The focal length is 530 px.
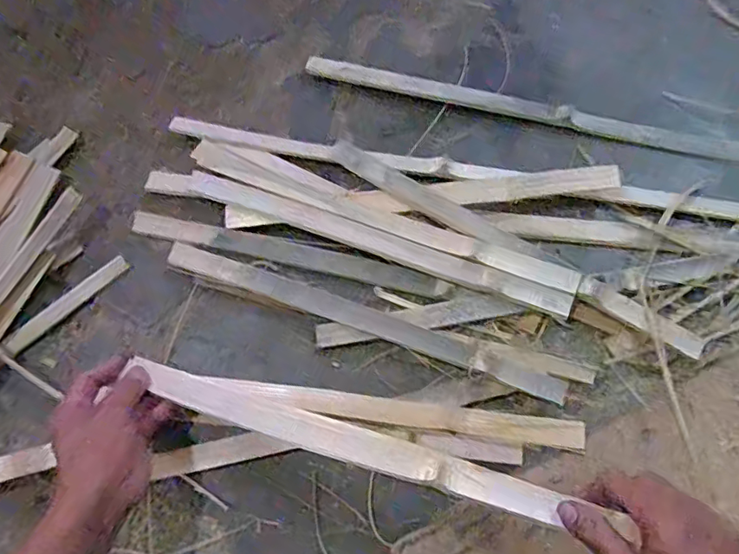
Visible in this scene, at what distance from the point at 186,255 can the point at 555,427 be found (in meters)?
0.377

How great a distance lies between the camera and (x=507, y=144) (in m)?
0.584

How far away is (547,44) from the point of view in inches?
24.12

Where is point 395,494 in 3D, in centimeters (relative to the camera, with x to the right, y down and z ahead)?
(2.3, 19.1, 46.9)

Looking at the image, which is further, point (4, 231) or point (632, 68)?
point (632, 68)

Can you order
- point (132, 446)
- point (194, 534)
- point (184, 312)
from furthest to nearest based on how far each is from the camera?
point (184, 312), point (194, 534), point (132, 446)

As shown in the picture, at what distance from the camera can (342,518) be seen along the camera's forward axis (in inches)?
18.45

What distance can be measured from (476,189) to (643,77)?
246 millimetres

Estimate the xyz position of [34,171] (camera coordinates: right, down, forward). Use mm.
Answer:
(-350, -110, 558)

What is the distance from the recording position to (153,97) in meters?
0.578

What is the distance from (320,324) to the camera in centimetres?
51.8

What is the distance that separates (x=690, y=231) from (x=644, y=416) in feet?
0.645

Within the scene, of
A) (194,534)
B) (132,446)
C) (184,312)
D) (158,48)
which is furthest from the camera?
(158,48)

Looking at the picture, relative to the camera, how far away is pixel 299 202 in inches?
21.40

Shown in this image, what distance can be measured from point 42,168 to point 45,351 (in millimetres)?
192

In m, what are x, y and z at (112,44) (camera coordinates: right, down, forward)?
(-0.273, -0.247, 0.568)

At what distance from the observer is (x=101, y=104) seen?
0.579 m

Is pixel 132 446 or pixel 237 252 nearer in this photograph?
pixel 132 446

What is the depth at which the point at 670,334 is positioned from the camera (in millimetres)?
491

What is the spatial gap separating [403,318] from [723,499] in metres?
0.298

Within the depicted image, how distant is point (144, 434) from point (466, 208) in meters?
0.362

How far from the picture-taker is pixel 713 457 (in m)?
0.431

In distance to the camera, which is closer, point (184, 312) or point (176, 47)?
point (184, 312)
